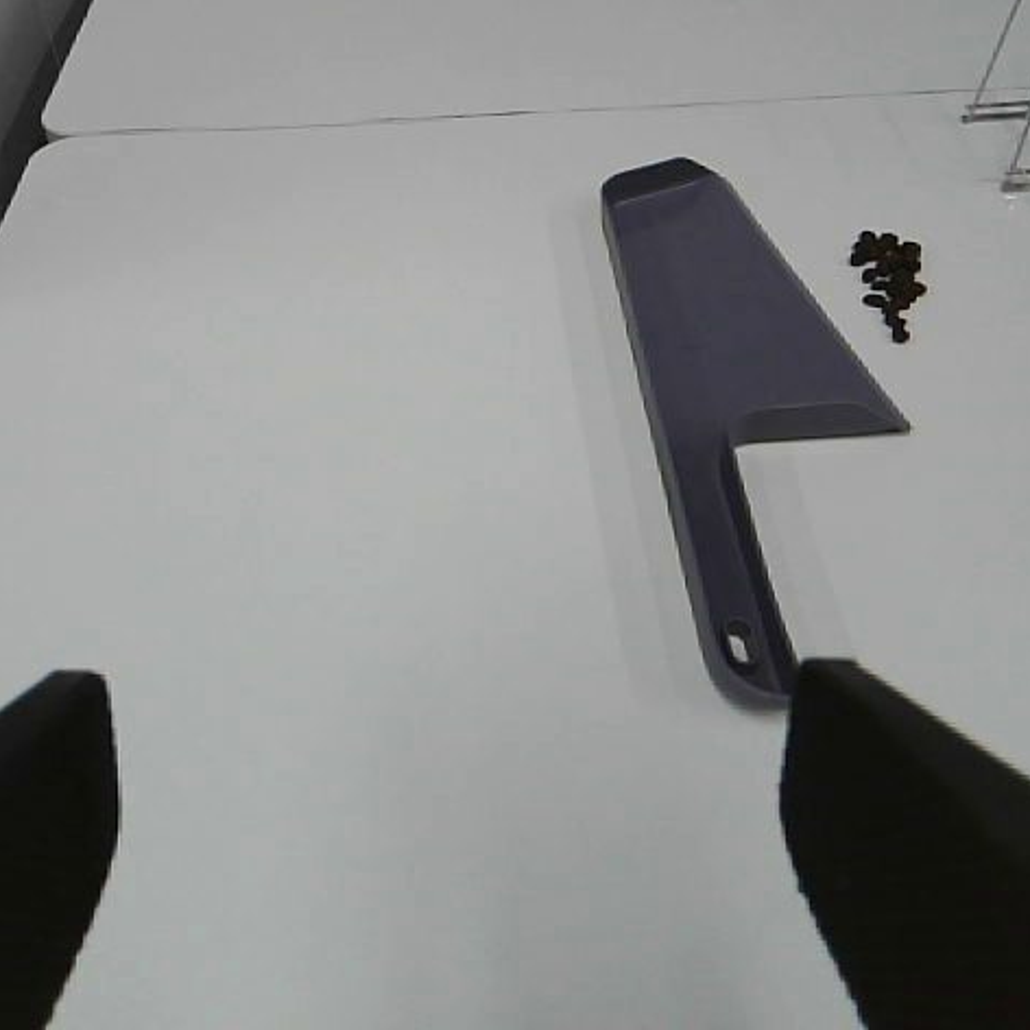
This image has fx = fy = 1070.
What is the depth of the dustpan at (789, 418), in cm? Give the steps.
Physical span ≈ 10.9 cm
Endpoints: (656, 450), (886, 396)
Apparent span = √((886 − 656)² + (450 − 396)²) = 236 px
Depth = focal length × physical span ÷ apparent span = 1070 × 10.9 ÷ 236 = 49.4 cm
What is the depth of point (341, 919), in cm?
34.9
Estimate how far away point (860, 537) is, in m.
0.44
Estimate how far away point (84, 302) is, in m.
0.57
